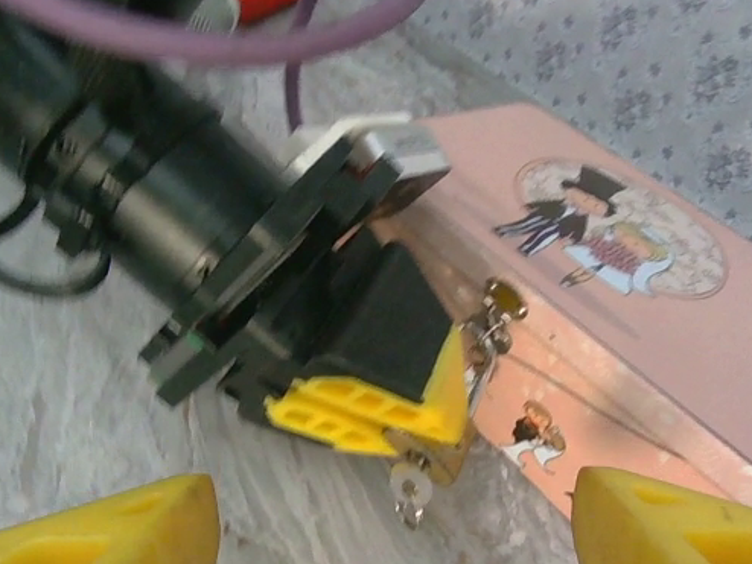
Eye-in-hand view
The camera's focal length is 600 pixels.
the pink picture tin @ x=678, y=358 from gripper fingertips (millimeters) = 181
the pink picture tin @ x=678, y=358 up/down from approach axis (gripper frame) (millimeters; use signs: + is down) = 58
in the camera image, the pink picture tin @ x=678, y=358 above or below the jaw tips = above
